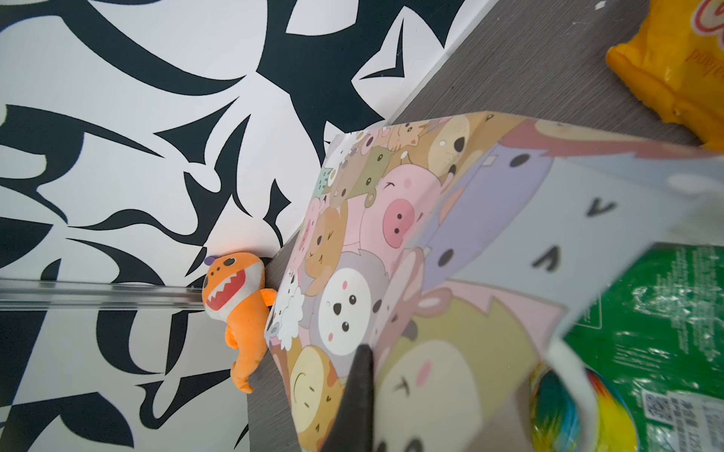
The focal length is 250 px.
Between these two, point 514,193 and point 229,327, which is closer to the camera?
point 514,193

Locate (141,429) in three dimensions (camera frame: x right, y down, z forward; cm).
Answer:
(-38.0, 32.9, 41.8)

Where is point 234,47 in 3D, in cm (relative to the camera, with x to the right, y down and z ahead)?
(-15.7, -18.0, 28.8)

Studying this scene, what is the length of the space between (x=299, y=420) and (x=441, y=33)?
42.6cm

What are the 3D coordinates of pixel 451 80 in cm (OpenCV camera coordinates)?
(10.3, -16.3, 32.4)

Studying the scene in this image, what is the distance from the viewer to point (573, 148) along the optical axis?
0.220 ft

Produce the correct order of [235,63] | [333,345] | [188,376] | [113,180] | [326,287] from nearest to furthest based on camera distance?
[333,345] → [326,287] → [235,63] → [113,180] → [188,376]

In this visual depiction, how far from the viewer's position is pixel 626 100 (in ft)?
0.666

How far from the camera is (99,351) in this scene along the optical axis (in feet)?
1.431

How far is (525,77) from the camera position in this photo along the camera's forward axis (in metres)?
0.262

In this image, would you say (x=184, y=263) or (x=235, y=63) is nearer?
(x=235, y=63)

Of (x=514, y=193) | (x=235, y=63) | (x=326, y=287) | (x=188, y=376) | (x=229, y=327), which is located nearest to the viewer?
(x=514, y=193)

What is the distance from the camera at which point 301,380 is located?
0.169m

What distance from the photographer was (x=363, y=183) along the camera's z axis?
19.1cm

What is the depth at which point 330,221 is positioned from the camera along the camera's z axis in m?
0.211

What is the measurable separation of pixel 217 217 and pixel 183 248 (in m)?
0.100

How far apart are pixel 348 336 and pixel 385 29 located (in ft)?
1.116

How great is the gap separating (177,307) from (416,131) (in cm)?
63.6

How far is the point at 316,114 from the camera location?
37.5 centimetres

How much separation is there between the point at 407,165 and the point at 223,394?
24.04 inches

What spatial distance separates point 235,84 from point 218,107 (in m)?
0.039

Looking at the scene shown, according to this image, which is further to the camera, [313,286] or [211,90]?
[211,90]

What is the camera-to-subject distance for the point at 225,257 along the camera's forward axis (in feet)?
1.623
